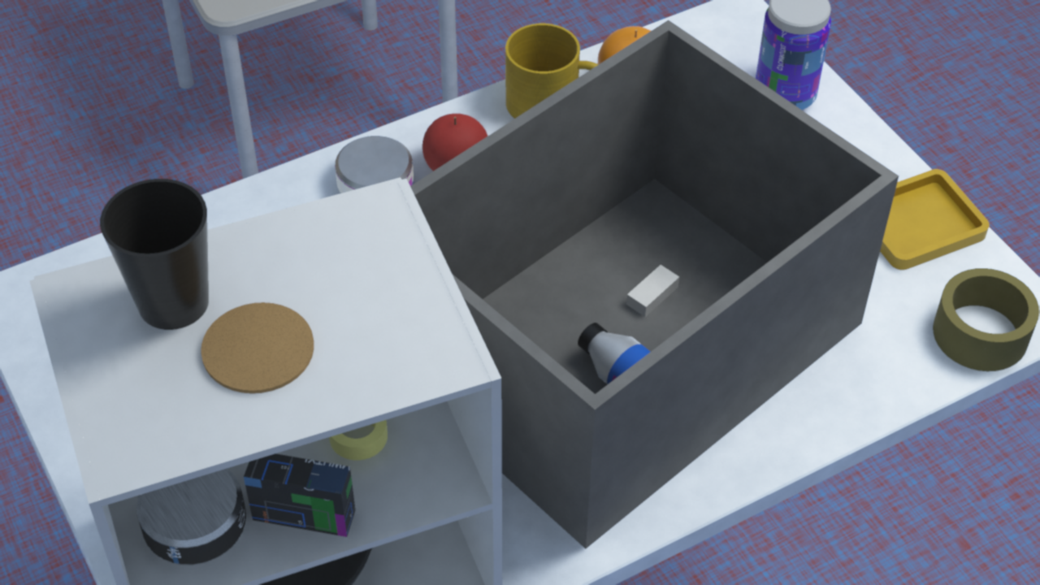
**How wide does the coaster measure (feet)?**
0.3ft

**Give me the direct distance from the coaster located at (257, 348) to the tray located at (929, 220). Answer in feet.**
2.8ft

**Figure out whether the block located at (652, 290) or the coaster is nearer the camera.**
The coaster

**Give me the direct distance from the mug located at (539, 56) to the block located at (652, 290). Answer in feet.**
1.2ft

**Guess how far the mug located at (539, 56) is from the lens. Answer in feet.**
6.5ft

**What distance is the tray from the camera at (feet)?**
6.1ft

